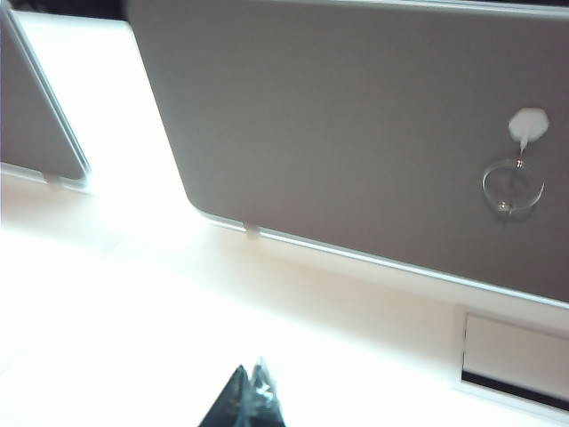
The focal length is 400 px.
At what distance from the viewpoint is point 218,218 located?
632 mm

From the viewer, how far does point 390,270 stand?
1.881 ft

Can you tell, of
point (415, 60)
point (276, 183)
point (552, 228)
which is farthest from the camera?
point (276, 183)

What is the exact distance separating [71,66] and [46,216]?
0.965ft

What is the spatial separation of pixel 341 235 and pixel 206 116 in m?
0.237

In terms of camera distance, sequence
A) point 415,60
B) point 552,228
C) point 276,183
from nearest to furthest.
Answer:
point 415,60 < point 552,228 < point 276,183

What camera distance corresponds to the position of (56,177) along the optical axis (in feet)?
2.409

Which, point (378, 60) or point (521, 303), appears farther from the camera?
point (521, 303)

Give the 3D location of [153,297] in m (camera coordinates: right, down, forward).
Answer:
(-0.189, 0.118, 0.563)

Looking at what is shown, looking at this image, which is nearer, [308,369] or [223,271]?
[308,369]

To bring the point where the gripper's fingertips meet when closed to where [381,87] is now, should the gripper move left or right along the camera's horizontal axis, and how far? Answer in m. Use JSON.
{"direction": "right", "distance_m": 0.097}

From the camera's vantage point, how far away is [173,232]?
0.654m

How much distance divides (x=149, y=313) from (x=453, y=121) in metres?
0.438

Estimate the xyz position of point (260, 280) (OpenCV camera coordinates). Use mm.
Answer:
(-41, 97, 573)

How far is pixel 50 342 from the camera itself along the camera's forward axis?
1.705 ft

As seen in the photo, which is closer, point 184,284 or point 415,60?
point 415,60

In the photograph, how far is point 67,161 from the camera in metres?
0.670

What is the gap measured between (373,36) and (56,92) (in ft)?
1.496

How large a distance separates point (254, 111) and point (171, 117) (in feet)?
0.397

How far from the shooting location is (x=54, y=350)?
0.511m

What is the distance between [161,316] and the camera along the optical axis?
54.0 cm

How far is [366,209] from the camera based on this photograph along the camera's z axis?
508 mm

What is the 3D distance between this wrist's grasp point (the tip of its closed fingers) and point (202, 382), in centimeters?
41.8

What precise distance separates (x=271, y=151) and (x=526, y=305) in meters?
0.379

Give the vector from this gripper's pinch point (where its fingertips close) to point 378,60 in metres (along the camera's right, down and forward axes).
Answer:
(0.089, -0.175, 0.272)

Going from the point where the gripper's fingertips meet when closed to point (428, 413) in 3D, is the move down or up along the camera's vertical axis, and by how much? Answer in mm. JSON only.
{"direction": "down", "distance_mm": 176}

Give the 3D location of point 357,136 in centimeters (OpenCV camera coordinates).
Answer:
(7.3, -8.1, 43.5)
